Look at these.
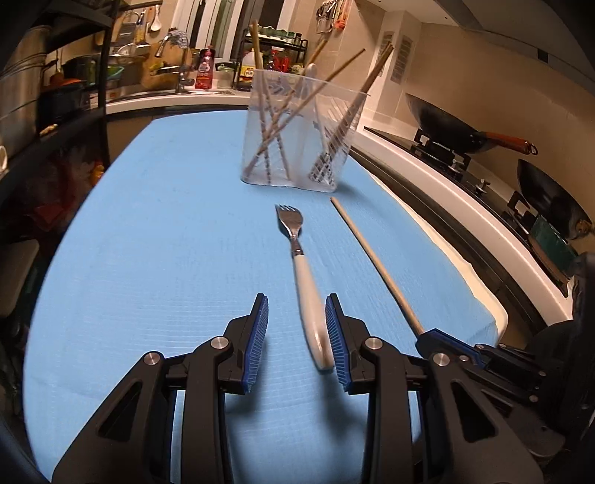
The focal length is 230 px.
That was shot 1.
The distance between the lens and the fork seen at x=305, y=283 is 175 millimeters.
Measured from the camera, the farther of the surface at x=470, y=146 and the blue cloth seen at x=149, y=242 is the surface at x=470, y=146.
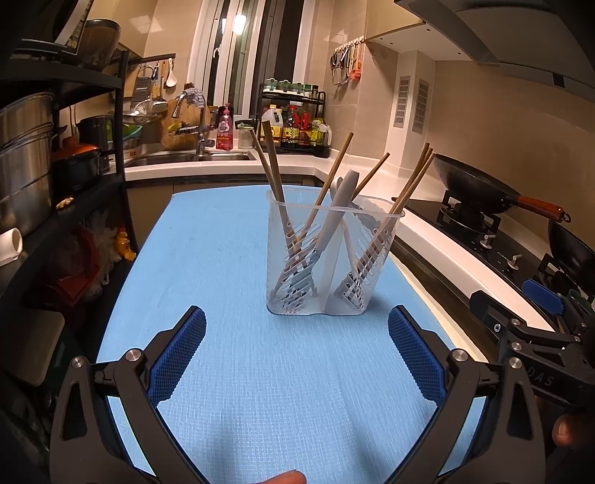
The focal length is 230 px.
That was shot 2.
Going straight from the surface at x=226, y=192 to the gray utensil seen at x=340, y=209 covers 540 millimeters.
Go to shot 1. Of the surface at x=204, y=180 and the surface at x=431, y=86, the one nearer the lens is the surface at x=204, y=180.
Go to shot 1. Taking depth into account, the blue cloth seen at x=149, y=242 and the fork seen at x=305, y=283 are 147 millimeters apart.
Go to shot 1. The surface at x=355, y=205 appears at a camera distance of 314 millimeters.
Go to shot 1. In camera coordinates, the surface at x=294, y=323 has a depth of 155 millimeters.
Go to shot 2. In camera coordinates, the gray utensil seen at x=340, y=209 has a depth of 225 millimeters.
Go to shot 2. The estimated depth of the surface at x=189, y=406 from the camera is 159 millimeters.
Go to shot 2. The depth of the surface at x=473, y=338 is 261 millimeters.
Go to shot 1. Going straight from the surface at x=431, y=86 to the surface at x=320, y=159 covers 1013 millimeters.
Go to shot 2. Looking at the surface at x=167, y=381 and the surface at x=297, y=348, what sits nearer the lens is the surface at x=167, y=381.
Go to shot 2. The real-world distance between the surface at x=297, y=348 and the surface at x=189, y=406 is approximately 140 millimeters.
